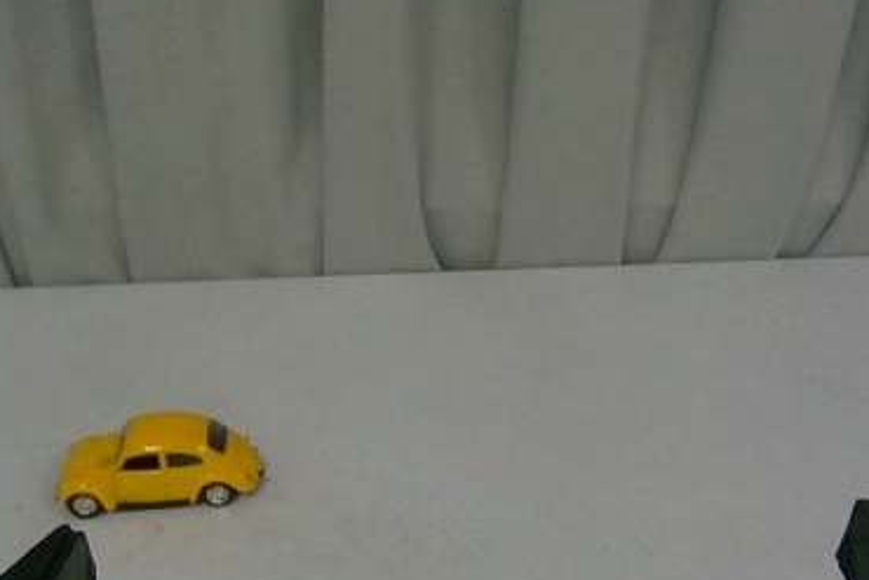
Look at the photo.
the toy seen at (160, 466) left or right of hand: left
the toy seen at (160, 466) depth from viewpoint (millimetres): 457
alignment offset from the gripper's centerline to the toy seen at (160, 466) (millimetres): left by 103, down by 219
